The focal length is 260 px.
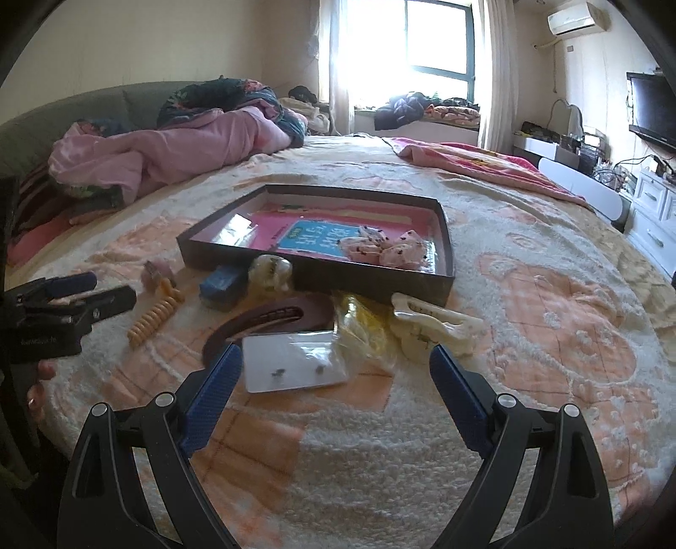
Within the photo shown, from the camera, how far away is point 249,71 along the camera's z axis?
6.644ft

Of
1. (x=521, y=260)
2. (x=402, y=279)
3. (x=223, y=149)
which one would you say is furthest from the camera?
(x=223, y=149)

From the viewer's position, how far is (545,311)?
8.10 inches

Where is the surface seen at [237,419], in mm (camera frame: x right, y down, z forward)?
(-57, 84, 129)

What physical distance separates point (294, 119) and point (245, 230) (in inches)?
45.99

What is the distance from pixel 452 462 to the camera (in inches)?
4.12

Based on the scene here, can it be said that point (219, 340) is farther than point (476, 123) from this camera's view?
No

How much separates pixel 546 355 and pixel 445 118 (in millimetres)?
2906

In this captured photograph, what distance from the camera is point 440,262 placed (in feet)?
0.87

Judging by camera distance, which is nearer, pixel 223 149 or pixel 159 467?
pixel 159 467

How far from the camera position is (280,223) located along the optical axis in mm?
374

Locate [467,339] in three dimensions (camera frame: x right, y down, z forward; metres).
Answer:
(0.093, 0.044, 0.162)

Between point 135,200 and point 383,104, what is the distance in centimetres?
282.0

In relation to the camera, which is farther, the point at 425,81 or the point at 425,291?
the point at 425,81

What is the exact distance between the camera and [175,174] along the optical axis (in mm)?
679

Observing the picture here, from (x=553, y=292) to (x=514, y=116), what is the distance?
9.747 ft

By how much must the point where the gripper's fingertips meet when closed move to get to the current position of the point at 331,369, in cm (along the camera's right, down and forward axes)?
(-0.3, 2.2, 2.8)

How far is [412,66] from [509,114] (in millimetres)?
1330

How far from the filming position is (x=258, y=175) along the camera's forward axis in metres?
0.67

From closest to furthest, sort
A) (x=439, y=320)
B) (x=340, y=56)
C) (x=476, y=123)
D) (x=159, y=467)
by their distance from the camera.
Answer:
(x=159, y=467) → (x=439, y=320) → (x=340, y=56) → (x=476, y=123)

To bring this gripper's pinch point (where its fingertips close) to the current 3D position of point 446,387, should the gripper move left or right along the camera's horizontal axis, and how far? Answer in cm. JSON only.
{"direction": "right", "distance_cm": 4.2}

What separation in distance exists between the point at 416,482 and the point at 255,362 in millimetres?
117

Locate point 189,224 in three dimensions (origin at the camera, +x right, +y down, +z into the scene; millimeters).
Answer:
(-262, -96, 410)

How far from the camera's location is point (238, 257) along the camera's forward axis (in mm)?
242

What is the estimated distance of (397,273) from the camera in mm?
205

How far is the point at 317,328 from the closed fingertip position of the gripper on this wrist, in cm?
5.9

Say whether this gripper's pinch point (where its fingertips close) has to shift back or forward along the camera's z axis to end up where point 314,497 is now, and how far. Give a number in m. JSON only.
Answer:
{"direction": "back", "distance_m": 0.033}
